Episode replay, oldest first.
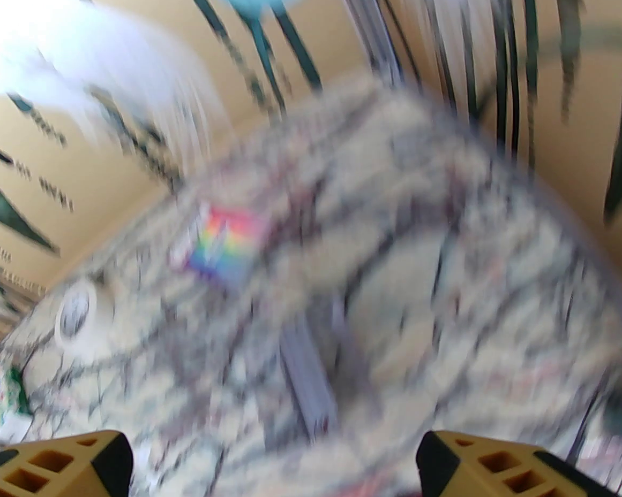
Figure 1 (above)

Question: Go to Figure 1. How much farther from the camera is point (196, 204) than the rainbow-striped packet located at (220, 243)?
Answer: 0.079 metres behind.

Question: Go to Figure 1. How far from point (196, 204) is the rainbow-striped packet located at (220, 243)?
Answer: About 0.114 metres.

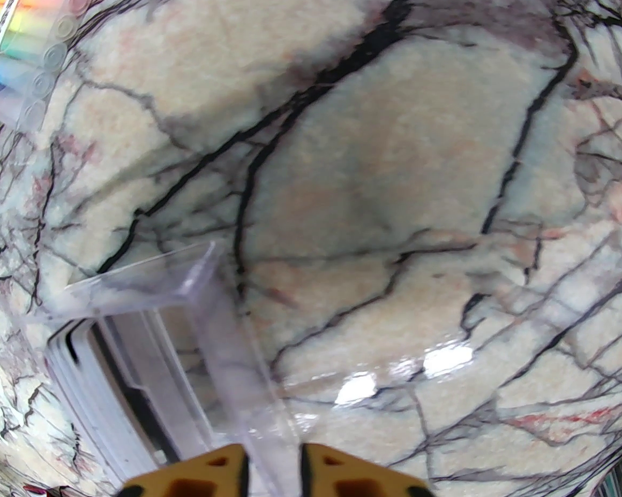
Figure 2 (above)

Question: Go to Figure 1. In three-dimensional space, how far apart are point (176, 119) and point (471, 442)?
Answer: About 0.541 metres.

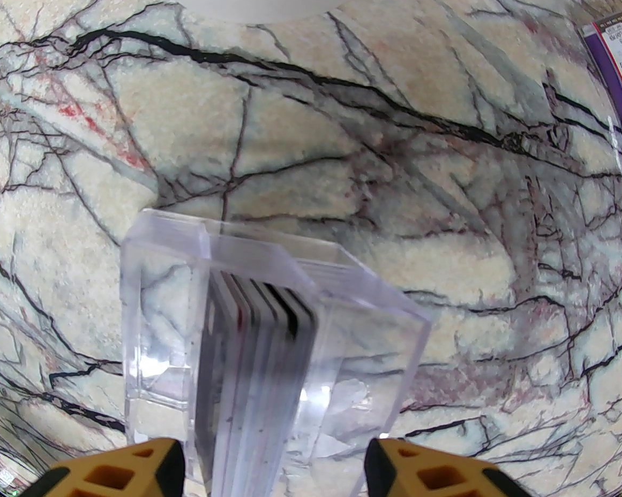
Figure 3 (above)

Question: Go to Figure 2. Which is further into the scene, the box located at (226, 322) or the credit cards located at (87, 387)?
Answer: That's the box.

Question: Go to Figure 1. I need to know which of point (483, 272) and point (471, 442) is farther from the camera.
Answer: Point (483, 272), it's more distant.

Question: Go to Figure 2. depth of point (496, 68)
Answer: 0.099 metres, roughly.

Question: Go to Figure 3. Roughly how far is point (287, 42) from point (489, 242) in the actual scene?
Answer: Somewhere around 0.127 metres.

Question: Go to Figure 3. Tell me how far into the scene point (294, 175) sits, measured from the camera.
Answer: Maybe 0.149 metres.

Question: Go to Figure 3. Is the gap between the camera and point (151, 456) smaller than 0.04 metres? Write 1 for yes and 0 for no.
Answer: 0

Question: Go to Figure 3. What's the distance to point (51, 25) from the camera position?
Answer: 0.131 metres or so.

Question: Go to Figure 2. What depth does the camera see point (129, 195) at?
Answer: Roughly 0.131 metres from the viewpoint.

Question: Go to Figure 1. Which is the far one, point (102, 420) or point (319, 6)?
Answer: point (319, 6)

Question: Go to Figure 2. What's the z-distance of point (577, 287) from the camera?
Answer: The depth is 0.110 metres.

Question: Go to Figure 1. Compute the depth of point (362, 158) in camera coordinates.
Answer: The depth is 0.425 metres.

